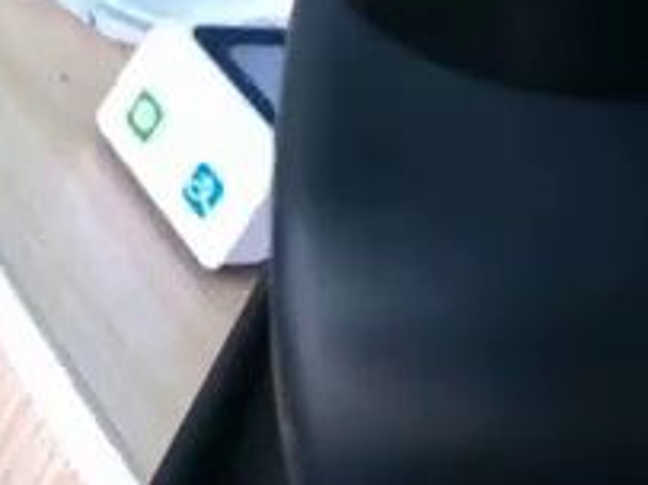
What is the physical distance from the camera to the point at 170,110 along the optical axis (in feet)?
1.392

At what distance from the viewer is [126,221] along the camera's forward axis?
1.374ft

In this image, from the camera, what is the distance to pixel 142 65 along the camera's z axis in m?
0.438

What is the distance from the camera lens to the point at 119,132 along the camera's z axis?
44.2cm

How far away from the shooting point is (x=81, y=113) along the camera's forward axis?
1.533 ft
